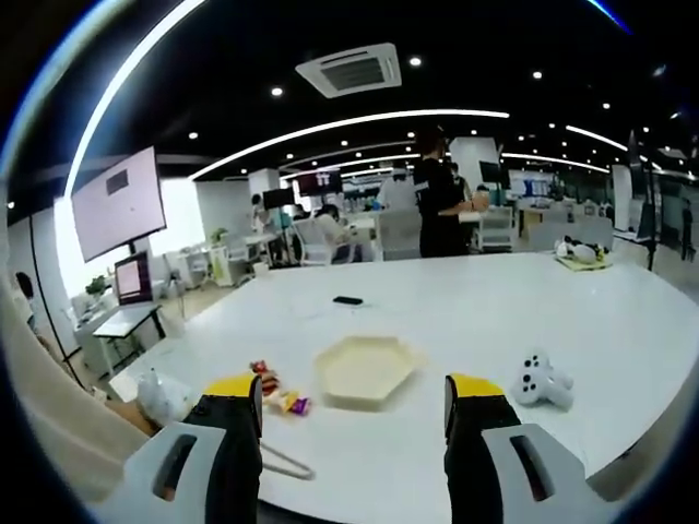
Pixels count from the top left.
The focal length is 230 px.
Question: What distance is the spot at pixel (466,223) from the camera at? A rough figure will do.
Answer: 3.0 m

Question: What distance is the cream hexagonal container @ (365,371) from the camera at? A rough figure will do.
Answer: 0.5 m

Question: What distance is the large white table @ (458,316) from the camera at? A rough figure will do.
Answer: 0.6 m

Question: What distance is the spot at pixel (399,204) from the camera at? A rough figure will do.
Answer: 2.5 m

Question: What distance is the spot at pixel (267,419) from the camera at? A rough figure will do.
Answer: 0.3 m

Question: What distance is the spot at pixel (417,247) from the camera at? A rough figure will do.
Answer: 2.0 m

Question: How far off is the large white table @ (458,316) from the cream hexagonal container @ (365,371)? A rough figure will do.
Answer: 0.3 m

